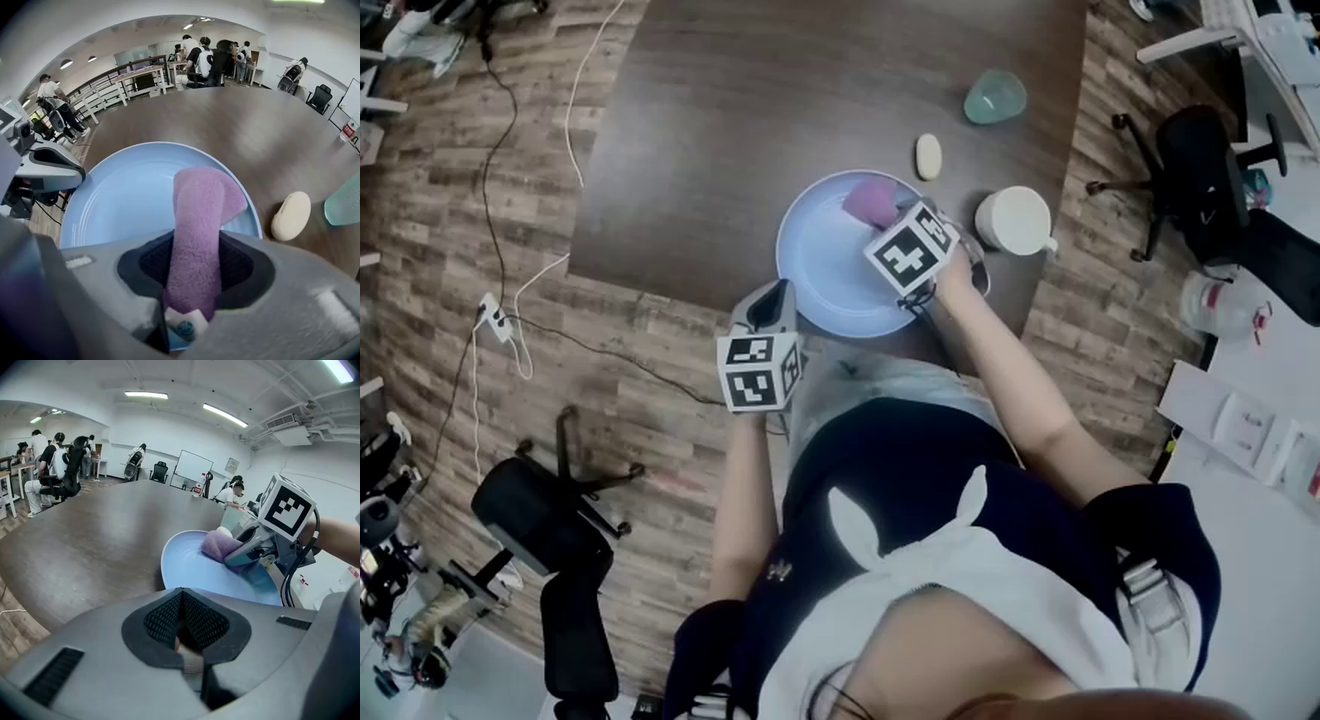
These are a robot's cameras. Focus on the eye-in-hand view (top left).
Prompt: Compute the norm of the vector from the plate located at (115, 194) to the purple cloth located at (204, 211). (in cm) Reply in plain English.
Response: The plate located at (115, 194) and the purple cloth located at (204, 211) are 13.7 cm apart.

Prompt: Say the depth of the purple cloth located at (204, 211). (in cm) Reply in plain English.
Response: The purple cloth located at (204, 211) is at a depth of 8.7 cm.

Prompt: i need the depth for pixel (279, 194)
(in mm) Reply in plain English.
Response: The depth of pixel (279, 194) is 118 mm.

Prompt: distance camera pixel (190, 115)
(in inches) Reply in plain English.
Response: Looking through the camera, pixel (190, 115) is about 10.0 in away.

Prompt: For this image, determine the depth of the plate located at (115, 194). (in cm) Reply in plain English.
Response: The camera sees the plate located at (115, 194) at a depth of 15.3 cm.

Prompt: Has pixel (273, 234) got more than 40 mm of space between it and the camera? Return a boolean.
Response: true

